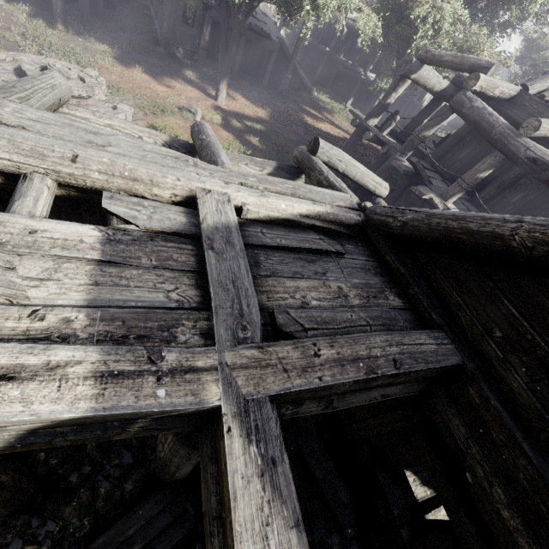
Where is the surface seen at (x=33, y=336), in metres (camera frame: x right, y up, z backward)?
(-1.42, -0.37, -1.62)

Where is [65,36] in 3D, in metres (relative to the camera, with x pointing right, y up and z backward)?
(-9.67, 11.02, -12.71)

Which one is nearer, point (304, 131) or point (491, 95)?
point (491, 95)

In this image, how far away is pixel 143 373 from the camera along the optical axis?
63.6 inches

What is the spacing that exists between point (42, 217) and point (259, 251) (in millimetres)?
1922

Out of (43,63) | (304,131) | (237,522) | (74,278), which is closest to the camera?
(237,522)

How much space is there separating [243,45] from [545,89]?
16.1m

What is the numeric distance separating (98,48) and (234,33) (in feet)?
22.5

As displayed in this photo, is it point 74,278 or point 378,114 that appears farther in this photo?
point 378,114

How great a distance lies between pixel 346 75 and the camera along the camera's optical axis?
2619 centimetres

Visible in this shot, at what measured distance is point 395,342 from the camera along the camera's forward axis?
8.41 feet

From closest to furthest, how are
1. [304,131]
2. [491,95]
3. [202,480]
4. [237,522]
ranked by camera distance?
[237,522]
[202,480]
[491,95]
[304,131]

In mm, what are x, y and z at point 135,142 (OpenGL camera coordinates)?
(-1525, 1441, -3004)

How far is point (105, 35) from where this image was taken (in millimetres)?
14719

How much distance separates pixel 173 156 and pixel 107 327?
2157 mm

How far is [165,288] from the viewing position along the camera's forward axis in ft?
7.32

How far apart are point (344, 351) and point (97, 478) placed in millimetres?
4686

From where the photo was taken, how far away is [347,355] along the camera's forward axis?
2.28 m

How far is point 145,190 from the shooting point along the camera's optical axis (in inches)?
110

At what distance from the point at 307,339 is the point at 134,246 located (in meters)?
1.67

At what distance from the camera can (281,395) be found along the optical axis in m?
1.92

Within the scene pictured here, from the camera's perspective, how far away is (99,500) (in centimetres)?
419
